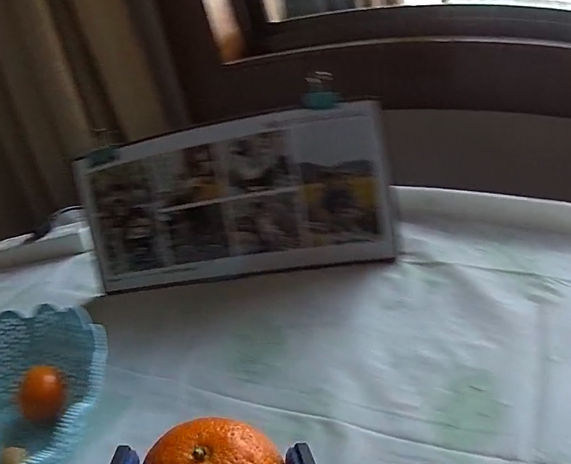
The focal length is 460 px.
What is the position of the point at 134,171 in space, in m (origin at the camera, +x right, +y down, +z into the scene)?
(-0.140, -0.062, 0.418)

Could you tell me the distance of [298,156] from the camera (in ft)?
1.312

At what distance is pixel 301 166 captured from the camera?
1.315ft

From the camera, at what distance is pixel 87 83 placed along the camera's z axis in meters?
0.794

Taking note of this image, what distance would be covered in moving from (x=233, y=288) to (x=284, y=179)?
10.7cm

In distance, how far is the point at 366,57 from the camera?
71.9 centimetres

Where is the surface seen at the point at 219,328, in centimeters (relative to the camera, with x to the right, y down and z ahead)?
(-5.2, 7.5, 35.1)

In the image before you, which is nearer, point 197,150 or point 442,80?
point 197,150

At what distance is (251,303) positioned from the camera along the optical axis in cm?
37.6

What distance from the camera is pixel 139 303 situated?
0.412 meters

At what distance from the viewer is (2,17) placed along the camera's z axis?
0.733 meters

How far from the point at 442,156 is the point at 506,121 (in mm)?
125

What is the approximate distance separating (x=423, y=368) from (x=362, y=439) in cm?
6.9

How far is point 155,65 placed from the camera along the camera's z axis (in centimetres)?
85.0

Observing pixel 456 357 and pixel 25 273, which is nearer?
pixel 456 357

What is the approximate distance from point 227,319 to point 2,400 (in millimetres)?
200

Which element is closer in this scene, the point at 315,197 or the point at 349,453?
the point at 349,453

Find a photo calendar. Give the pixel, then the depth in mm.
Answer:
(239, 199), 411 mm
